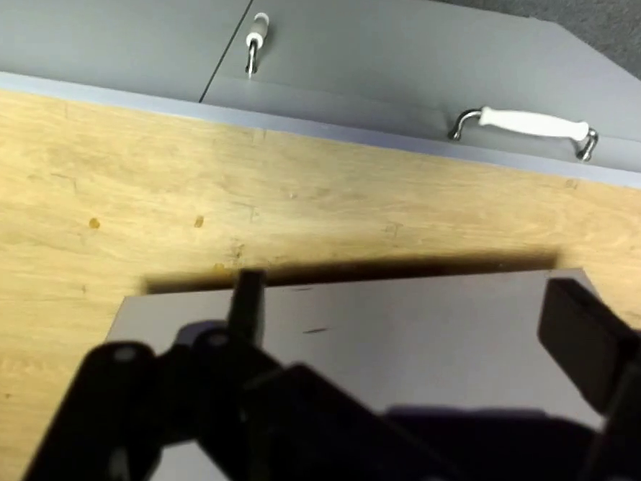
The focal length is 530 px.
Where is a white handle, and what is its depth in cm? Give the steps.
Pixel: (529, 123)
Endpoints: (480, 115), (588, 132)
Apparent size = sqrt((588 - 480)**2 + (132 - 115)**2) = 109 px
Real size ~ 11.0 cm
Distance from the camera = focal length * real size / apparent size = 530 * 11.0 / 109 = 53.5 cm
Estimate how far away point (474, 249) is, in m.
0.486
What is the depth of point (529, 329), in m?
0.404
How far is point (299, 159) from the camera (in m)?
0.446
